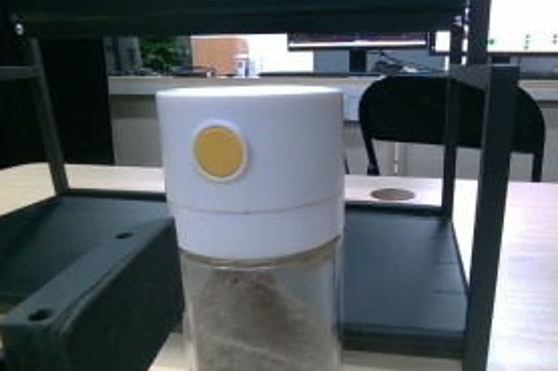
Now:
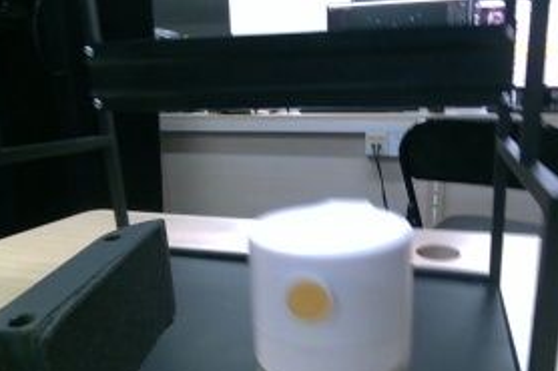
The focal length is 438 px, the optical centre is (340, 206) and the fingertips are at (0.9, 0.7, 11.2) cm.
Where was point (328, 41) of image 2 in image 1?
out of view
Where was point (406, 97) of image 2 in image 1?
[355, 18]
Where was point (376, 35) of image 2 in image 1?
out of view
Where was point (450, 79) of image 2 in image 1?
[402, 0]
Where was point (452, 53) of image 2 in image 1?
out of view
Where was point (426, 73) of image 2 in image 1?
out of view
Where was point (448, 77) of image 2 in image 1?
out of view
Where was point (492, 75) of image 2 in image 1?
out of view
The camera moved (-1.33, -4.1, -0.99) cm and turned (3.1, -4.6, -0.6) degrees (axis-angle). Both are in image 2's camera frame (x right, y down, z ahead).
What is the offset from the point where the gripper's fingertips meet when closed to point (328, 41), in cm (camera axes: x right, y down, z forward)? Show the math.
Same point in image 1: out of view, so can't triangulate
Depth ≈ 34.2 cm
Right of the camera = (x − centre x) × depth / focal length = (328 − 340) × 34.2 / 438 = -0.9 cm
Down from the camera = (y − centre y) × depth / focal length = (41 − 206) × 34.2 / 438 = -12.9 cm
From the fingertips = (right, down, depth) − fingertips = (-0.9, -12.9, 34.2) − (0.9, 0.7, 11.2) = (-1.8, -13.6, 23.0) cm
Is that point where the fingertips would close? no
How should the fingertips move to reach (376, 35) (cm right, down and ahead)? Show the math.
Same point in image 1: out of view, so can't triangulate
Depth ≈ 33.2 cm
Right of the camera = (x − centre x) × depth / focal length = (376 − 340) × 33.2 / 438 = 2.7 cm
Down from the camera = (y − centre y) × depth / focal length = (35 − 206) × 33.2 / 438 = -13.0 cm
From the fingertips = (right, down, depth) − fingertips = (2.7, -13.0, 33.2) − (0.9, 0.7, 11.2) = (1.8, -13.7, 22.0) cm
Is that point where the fingertips would close? no
